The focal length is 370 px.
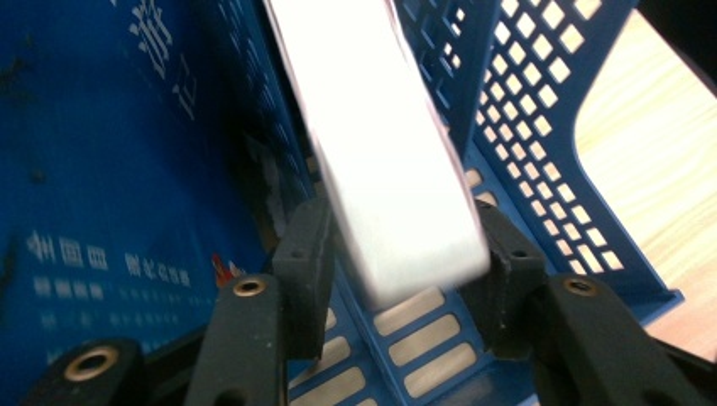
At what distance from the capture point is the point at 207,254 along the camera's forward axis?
13.1 cm

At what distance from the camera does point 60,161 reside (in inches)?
2.83

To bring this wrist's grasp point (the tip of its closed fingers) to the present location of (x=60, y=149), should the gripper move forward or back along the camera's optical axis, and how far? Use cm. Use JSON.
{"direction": "back", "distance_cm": 4.1}

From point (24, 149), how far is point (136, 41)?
0.07 metres

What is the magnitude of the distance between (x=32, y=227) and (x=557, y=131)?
25.5cm

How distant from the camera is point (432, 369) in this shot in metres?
0.27

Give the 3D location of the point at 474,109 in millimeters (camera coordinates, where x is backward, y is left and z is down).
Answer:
(-162, -51, -42)

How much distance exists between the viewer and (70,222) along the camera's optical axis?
0.229 feet

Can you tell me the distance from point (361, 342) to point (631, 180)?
0.932 feet

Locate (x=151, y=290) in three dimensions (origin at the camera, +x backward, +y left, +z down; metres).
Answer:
(-0.089, 0.051, 0.021)

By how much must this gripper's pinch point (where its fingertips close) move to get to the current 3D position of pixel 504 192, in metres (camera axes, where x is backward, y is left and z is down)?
(-0.199, -0.115, -0.017)

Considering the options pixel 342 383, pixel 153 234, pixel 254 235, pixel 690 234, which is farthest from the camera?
pixel 690 234

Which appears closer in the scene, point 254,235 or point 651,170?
point 254,235

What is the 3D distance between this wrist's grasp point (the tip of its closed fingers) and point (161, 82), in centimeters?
9.8

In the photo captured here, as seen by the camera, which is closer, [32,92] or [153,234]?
[32,92]

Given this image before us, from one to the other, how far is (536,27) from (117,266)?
0.782ft

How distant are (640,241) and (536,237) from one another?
0.10 meters

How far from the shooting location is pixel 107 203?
0.08m

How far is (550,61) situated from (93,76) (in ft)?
0.74

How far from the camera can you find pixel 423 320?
279mm

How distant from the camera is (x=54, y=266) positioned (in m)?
0.06

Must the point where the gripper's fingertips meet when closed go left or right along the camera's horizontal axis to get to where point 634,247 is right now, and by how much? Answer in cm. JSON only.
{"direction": "right", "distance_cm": 15.4}

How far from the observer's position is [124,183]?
0.306 feet

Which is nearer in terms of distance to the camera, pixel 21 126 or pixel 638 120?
pixel 21 126

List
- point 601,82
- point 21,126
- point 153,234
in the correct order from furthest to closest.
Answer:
point 601,82 > point 153,234 > point 21,126

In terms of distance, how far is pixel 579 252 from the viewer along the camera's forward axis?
0.26 m

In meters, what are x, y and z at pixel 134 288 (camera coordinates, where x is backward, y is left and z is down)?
(-0.083, 0.051, 0.019)
